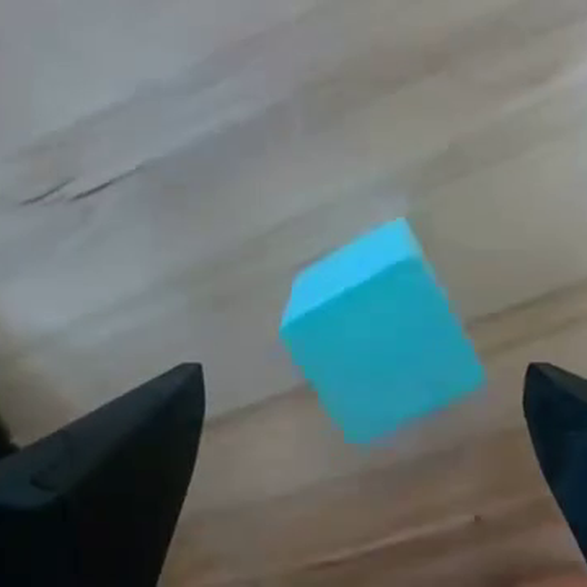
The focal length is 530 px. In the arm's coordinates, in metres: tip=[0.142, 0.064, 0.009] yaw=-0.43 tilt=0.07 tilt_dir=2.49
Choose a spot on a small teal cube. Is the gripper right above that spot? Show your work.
Small teal cube: pixel (374, 291)
Where the gripper would land: (368, 340)
Gap right in the picture ≈ -0.001 m
Gap up in the picture ≈ 0.023 m
Picture right, in the arm's axes = (cos(yaw), sin(yaw)) = (cos(-0.43), sin(-0.43)) = (0.909, -0.417)
Picture up, in the arm's axes = (-sin(yaw), cos(yaw)) = (0.417, 0.909)
Move = gap right * picture right + gap up * picture up = -0.001 * (0.909, -0.417) + 0.023 * (0.417, 0.909) = (0.009, 0.021) m
Goal = tip + move = (0.142, 0.064) + (0.009, 0.021) = (0.151, 0.085) m
Distance to move = sqrt(0.009^2 + 0.021^2) = 0.023 m
Lined up (within 0.02 m)? 0.023 >= 0.02, so no
